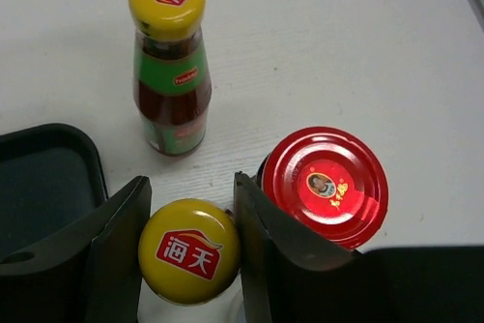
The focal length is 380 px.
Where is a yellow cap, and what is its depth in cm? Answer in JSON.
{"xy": [188, 247], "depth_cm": 11.3}
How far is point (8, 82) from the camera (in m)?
0.34
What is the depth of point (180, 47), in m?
0.18
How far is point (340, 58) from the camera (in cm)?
37.4
